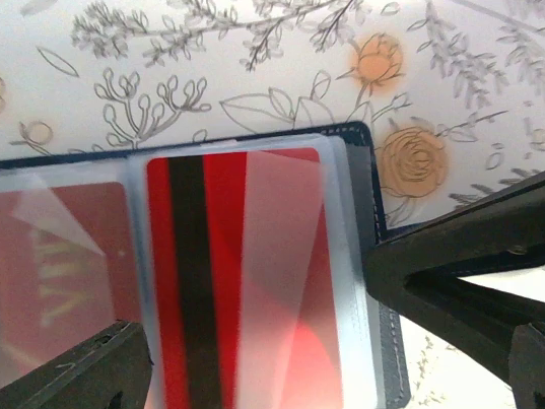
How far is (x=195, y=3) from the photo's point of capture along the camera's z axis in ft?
0.491

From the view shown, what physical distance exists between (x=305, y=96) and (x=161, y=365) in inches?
3.92

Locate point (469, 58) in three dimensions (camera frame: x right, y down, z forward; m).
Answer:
(0.077, -0.057, 0.161)

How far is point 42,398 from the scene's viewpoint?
0.067m

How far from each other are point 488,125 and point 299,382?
0.387 ft

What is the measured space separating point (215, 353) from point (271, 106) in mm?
84

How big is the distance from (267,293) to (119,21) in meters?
0.101

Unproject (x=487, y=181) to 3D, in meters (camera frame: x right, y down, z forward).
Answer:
(0.084, -0.009, 0.162)

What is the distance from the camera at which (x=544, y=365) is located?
0.236 ft

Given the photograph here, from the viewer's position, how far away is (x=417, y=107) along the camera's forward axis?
0.521ft

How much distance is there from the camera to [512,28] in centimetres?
16.3

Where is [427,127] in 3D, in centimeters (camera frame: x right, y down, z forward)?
(5.9, -2.9, 15.9)

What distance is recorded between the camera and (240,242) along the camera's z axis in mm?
143

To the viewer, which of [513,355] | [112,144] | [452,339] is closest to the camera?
[513,355]

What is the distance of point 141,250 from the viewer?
0.142m

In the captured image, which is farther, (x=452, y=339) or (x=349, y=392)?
(x=349, y=392)

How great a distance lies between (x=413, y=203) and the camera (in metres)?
0.159

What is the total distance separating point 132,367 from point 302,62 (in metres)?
0.111

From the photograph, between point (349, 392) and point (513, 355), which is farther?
point (349, 392)

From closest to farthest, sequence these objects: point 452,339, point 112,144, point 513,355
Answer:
1. point 513,355
2. point 452,339
3. point 112,144

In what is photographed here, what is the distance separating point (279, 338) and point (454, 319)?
0.056 metres

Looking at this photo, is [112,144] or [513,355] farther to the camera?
[112,144]

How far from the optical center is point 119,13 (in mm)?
147
